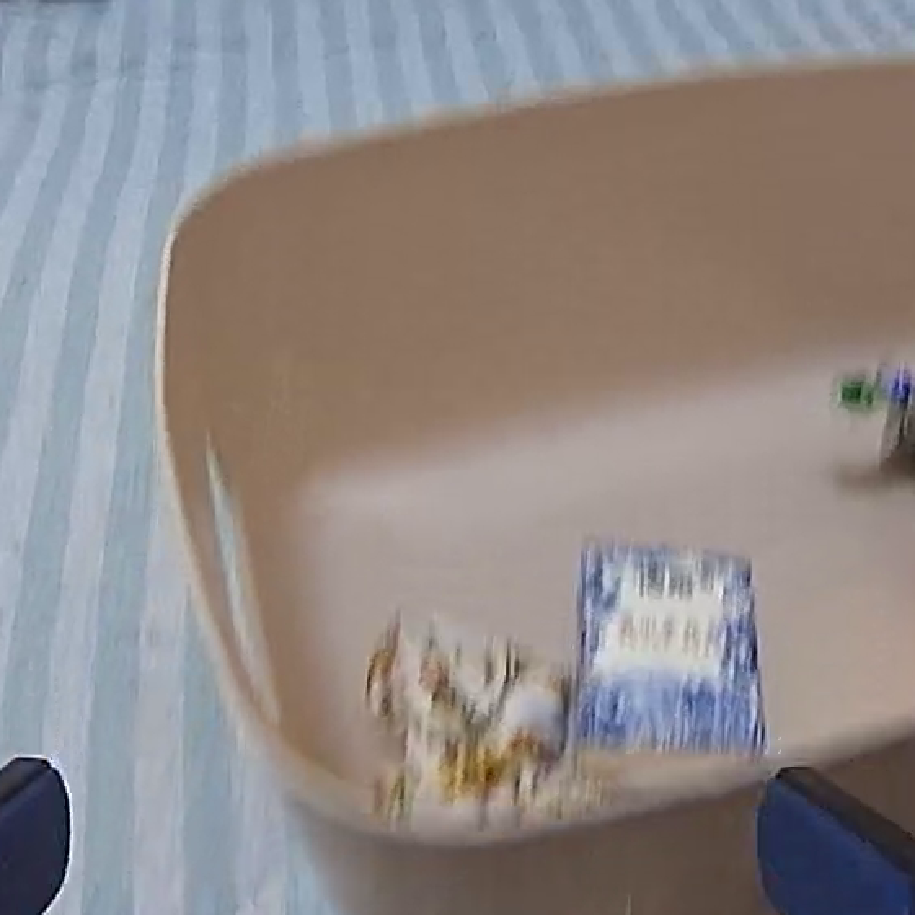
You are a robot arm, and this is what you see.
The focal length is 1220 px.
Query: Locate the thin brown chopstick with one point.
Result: Not in view
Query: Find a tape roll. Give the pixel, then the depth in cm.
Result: Tape roll not visible
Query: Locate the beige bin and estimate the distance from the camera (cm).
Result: (x=663, y=224), 33.6 centimeters
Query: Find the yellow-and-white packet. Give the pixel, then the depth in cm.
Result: (x=467, y=713), 29.0 centimeters
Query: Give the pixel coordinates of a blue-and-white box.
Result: (x=663, y=656)
